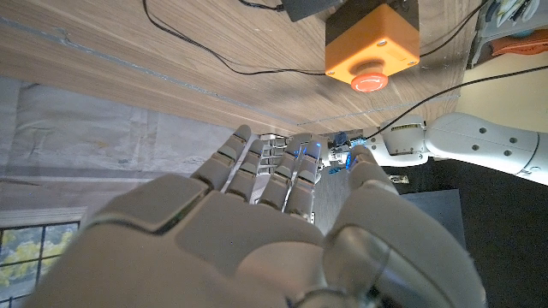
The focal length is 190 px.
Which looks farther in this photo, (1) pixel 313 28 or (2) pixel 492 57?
(2) pixel 492 57

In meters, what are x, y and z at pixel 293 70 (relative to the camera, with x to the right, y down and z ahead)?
(0.030, -0.157, 0.359)

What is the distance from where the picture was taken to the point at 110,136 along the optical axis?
52.5cm

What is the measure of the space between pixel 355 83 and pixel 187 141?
2.023 feet

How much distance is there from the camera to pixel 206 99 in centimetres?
51.3

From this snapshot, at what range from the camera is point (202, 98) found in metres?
0.507

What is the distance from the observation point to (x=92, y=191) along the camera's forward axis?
1.601 feet

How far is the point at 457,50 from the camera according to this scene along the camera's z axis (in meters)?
0.296

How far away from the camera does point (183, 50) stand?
1.007 feet

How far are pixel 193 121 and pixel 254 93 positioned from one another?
1.139 ft

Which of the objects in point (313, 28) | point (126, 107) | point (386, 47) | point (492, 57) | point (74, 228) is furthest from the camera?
point (492, 57)

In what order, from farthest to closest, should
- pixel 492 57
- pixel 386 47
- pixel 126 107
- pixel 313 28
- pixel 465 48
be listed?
1. pixel 492 57
2. pixel 126 107
3. pixel 465 48
4. pixel 313 28
5. pixel 386 47

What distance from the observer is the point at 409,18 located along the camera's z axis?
20.1cm

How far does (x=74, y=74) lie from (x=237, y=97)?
12.97 inches

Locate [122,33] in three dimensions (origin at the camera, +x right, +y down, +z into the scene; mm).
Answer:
(-222, -167, 271)

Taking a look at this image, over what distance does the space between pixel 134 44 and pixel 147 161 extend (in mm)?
379

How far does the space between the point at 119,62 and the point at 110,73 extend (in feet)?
0.204

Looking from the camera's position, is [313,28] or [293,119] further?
[293,119]

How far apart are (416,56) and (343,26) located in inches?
3.32

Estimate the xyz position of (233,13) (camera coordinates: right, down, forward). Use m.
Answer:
(-0.054, -0.167, 0.233)

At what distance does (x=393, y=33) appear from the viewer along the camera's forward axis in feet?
0.608

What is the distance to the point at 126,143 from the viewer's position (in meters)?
0.549

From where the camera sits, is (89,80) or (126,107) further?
(126,107)
